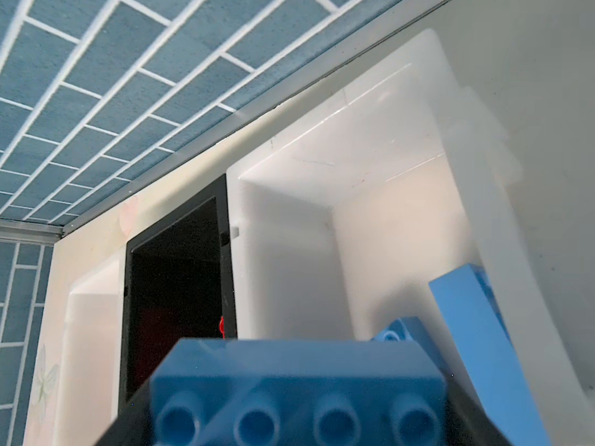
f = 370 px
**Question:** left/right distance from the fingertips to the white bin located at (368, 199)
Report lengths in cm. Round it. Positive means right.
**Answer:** +5

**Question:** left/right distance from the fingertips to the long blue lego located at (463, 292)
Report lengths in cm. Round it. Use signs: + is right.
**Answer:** +7

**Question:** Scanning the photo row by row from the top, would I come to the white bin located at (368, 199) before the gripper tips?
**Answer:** yes

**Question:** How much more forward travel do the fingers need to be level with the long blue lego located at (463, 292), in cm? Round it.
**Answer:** 5

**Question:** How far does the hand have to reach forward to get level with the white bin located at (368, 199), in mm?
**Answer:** 132

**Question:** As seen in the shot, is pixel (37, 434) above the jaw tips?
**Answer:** no

